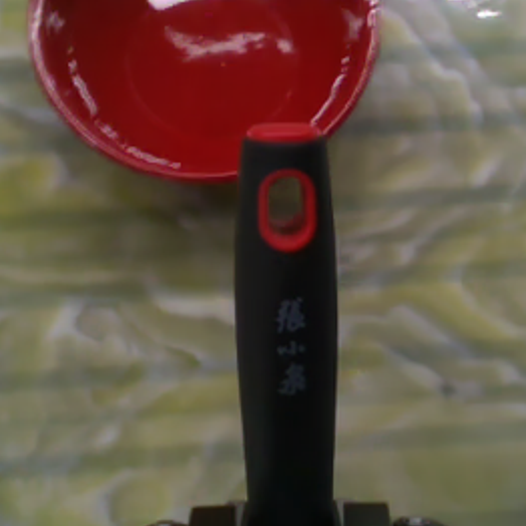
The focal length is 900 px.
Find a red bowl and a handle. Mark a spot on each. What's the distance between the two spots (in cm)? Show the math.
Red bowl: pixel (205, 11), depth ≈ 46.9 cm
Handle: pixel (286, 251), depth ≈ 14.1 cm
Gap in the image plane ≈ 13.9 cm
Depth gap = 46.9 − 14.1 = 32.8 cm
Total distance = √(gap in the image plane² + depth gap²) = √(13.9² + 32.8²) = 35.6 cm
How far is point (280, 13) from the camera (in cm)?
46.8
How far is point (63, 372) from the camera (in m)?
0.433
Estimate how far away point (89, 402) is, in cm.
43.0
